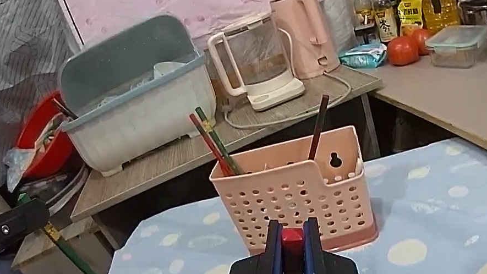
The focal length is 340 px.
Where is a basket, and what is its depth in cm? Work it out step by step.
Pixel: (284, 185)
Endpoints: (230, 215), (366, 183)
Size in pixels = sqrt((366 - 230)**2 + (215 - 183)**2) = 140 px
Real size ~ 17.8 cm
Depth = focal length * real size / size in pixels = 340 * 17.8 / 140 = 43.2 cm
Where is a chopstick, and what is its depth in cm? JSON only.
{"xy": [201, 131], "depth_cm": 45.1}
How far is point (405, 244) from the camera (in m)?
0.405
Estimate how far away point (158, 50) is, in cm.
88.6
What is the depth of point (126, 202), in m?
0.782
